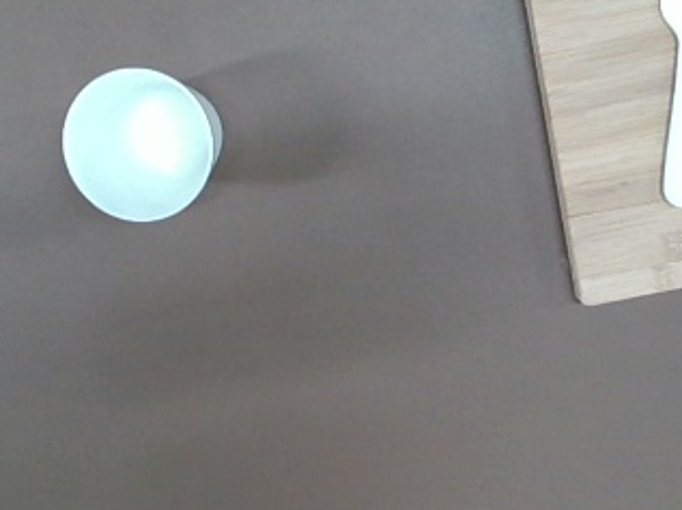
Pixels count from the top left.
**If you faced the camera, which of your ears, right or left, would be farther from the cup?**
Left.

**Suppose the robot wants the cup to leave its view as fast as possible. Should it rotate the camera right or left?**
Right.

